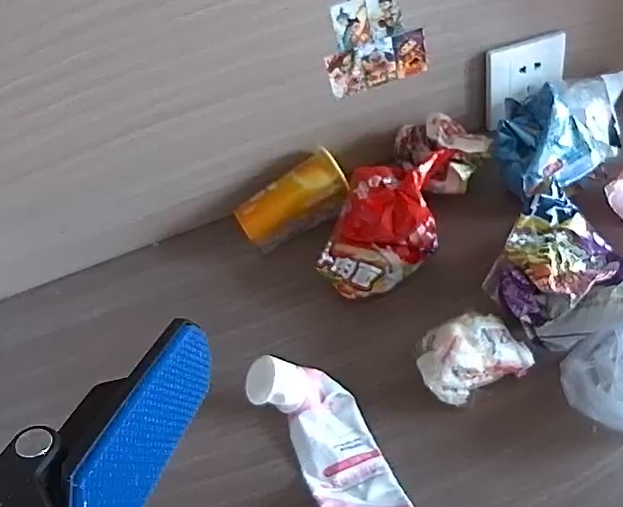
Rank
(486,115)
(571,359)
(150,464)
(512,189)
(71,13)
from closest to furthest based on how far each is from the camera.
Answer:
(150,464) < (571,359) < (71,13) < (512,189) < (486,115)

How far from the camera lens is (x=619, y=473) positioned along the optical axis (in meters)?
0.265

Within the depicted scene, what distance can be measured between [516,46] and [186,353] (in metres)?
0.426

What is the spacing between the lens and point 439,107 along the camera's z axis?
0.464 meters

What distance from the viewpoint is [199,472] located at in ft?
1.084

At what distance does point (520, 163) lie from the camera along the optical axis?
390mm

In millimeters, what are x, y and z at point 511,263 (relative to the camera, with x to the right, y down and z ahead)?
(120, 8, 321)

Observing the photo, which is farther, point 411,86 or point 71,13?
point 411,86

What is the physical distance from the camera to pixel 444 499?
0.286 m

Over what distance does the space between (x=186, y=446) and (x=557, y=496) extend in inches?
8.97

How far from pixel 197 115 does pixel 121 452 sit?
354mm

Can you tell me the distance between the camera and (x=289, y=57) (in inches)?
15.55

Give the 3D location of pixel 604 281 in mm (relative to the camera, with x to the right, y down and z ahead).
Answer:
(171, 21, 295)

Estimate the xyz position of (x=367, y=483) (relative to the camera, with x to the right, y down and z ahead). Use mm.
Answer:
(26, 132, 300)

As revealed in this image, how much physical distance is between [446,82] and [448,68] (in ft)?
0.047

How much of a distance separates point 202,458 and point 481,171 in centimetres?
31.9

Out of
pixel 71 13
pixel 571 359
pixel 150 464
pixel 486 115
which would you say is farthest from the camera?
pixel 486 115

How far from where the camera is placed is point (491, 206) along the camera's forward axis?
0.427 m

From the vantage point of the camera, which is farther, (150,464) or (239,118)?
(239,118)

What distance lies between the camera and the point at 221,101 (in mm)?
405

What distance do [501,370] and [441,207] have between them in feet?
0.548

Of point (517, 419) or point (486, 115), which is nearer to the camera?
point (517, 419)

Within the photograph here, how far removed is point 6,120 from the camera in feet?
1.188
